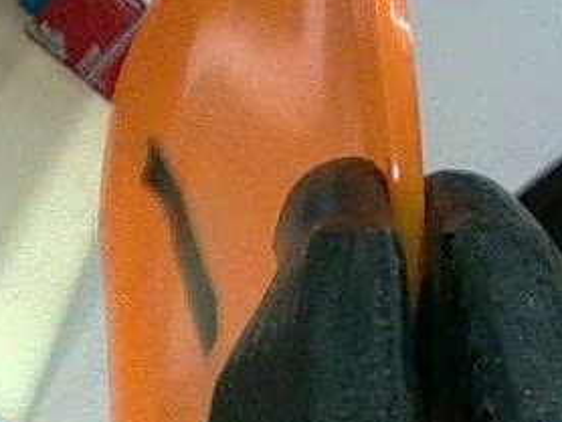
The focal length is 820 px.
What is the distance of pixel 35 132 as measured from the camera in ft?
3.189

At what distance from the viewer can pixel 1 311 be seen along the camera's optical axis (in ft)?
2.588

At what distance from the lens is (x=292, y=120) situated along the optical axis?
153mm

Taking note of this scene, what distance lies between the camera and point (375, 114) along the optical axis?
9.1 centimetres

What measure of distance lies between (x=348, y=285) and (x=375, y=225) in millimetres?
10

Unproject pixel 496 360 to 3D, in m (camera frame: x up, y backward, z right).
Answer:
(-0.011, -0.062, 0.017)

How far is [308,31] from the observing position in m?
0.146

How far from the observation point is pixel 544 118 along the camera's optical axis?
1.172 feet

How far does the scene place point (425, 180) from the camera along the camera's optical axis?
9.1cm

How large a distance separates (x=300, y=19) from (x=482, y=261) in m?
0.089

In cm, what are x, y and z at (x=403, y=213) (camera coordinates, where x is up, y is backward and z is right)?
(0.0, -8.5, 1.3)

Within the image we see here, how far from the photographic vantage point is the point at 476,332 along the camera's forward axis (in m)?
0.066

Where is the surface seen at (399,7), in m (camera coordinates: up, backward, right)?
(0.024, -0.092, 0.014)

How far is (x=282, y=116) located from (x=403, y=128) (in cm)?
7.1

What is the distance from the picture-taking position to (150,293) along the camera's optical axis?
251 mm

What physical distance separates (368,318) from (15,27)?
3.597 ft
